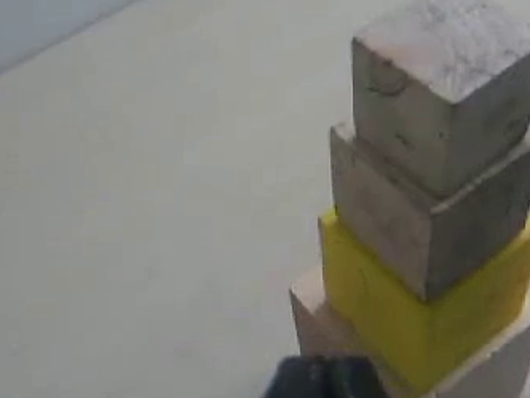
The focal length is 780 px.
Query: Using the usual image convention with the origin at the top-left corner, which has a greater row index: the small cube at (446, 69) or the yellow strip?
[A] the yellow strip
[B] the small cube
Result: [A]
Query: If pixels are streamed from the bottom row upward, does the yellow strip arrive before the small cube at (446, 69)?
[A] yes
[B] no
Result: [A]
